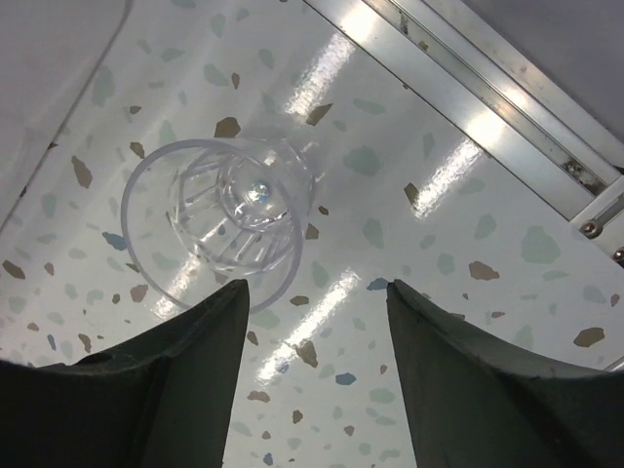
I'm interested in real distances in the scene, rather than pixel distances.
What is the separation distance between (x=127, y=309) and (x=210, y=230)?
0.348 ft

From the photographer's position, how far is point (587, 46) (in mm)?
205

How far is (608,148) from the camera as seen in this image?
223 mm

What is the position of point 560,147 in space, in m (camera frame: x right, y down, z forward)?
(0.146, -0.056, 0.231)

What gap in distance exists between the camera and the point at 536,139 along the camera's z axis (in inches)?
9.09

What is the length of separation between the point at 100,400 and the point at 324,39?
0.704 feet

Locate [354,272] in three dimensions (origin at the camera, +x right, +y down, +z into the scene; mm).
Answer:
(24, 22, 264)

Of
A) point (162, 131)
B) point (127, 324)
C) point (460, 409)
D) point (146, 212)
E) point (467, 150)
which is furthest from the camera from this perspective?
point (127, 324)

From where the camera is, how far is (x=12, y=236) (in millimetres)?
296

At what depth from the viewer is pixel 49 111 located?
24.9 cm

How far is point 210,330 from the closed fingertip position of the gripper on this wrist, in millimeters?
59

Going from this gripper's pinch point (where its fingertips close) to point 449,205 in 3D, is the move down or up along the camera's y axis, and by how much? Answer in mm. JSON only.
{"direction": "up", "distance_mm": 39}

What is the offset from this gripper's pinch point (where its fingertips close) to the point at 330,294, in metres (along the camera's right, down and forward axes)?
(0.009, 0.021, 0.124)

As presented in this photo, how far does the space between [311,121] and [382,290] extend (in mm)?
122

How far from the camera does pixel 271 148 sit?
0.241 metres

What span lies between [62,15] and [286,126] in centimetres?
14.8

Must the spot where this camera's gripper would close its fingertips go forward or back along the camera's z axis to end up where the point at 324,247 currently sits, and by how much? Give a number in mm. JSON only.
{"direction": "forward", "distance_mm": 111}

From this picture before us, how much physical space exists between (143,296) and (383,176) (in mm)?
205

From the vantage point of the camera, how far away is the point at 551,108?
0.731 feet

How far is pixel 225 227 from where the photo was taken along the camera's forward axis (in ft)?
0.873

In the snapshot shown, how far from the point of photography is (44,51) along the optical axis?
23.6 cm

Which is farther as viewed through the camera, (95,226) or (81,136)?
(95,226)

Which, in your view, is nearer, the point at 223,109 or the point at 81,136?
the point at 223,109

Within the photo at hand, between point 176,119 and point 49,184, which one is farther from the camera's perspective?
point 49,184

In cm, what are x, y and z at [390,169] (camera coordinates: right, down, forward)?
(4.3, -4.3, 23.5)

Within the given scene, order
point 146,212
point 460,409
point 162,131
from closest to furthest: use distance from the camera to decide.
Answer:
1. point 460,409
2. point 162,131
3. point 146,212

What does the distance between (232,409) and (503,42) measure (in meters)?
0.334
